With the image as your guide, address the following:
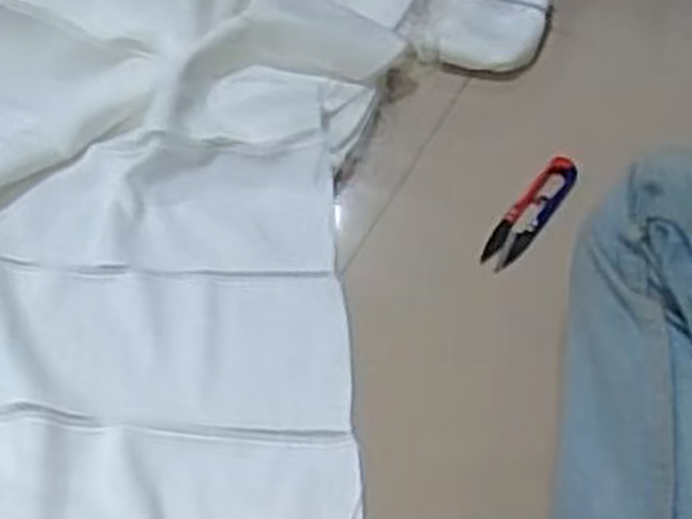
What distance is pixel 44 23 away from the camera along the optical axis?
70.3 centimetres

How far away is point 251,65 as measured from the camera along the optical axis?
709mm

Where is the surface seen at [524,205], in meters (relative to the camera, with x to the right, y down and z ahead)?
(0.127, -0.040, 0.726)

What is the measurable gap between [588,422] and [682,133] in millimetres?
375

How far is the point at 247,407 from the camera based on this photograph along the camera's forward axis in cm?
58.3

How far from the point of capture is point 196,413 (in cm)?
57.3

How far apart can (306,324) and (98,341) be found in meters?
0.13

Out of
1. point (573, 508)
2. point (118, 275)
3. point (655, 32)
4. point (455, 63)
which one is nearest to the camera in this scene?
point (573, 508)

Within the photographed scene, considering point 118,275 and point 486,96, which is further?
point 486,96

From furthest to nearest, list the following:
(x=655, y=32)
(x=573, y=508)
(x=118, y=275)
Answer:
1. (x=655, y=32)
2. (x=118, y=275)
3. (x=573, y=508)

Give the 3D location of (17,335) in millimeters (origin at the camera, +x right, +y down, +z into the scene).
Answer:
(-195, 44, 584)

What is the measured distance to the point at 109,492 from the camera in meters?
0.53

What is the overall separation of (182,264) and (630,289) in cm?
27.3

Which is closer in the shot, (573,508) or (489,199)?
(573,508)

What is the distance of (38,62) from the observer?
703 millimetres

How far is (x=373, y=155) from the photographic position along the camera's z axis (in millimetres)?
785

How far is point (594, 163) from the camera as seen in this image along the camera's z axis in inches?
33.37

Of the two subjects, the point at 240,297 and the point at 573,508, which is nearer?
the point at 573,508

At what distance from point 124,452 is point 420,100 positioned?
0.38 metres

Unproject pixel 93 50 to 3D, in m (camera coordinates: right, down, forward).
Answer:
(-0.183, -0.151, 0.702)

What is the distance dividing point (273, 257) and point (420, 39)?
0.24 metres

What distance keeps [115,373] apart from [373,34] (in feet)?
1.11

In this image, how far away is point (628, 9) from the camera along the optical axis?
2.972ft
